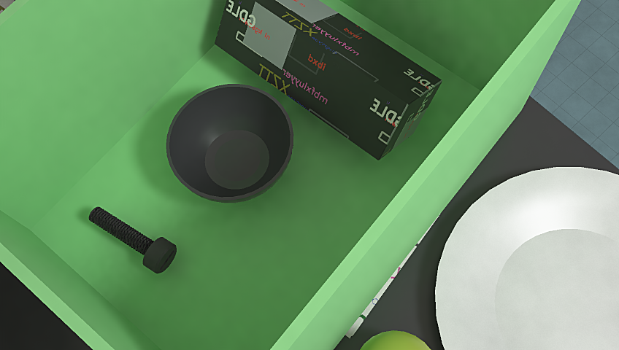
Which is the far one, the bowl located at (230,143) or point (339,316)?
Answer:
the bowl located at (230,143)
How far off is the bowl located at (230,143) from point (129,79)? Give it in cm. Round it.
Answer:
Approximately 11 centimeters.
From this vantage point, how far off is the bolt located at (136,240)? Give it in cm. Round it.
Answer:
Around 59 centimeters.
